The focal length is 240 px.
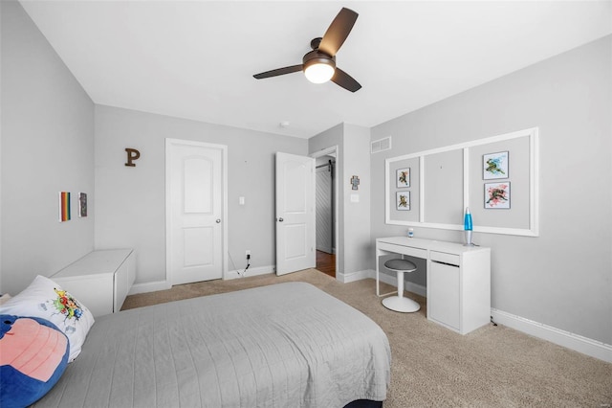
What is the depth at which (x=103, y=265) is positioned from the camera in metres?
2.31

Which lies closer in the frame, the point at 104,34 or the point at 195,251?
the point at 104,34

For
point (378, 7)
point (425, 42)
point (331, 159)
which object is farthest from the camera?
point (331, 159)

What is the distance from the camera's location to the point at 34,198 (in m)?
1.78

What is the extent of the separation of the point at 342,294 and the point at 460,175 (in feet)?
6.72

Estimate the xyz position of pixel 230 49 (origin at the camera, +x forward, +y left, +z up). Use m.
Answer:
(2.03, 0.63, 1.29)

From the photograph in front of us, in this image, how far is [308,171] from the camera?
4477mm

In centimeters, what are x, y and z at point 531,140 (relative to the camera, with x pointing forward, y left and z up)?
(224, -208, 59)

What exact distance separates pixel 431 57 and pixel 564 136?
4.29 ft

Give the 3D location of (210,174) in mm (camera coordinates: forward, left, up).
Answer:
(3803, 1487, 456)

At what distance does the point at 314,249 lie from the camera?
4.55 meters

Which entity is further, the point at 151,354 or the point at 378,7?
the point at 378,7

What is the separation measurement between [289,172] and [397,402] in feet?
11.1

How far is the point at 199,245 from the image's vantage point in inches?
146

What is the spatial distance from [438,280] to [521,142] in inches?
60.5

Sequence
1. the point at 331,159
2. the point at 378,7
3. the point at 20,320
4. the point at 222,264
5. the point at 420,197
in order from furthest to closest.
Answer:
the point at 331,159 > the point at 222,264 > the point at 420,197 > the point at 378,7 > the point at 20,320

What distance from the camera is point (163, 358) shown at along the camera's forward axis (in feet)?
3.50

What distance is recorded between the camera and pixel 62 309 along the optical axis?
1157mm

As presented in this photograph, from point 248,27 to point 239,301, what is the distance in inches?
77.8

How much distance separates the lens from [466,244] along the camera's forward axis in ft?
8.50

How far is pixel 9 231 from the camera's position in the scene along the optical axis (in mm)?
1525

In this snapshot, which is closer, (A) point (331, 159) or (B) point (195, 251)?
(B) point (195, 251)

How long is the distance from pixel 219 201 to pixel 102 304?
2.04m
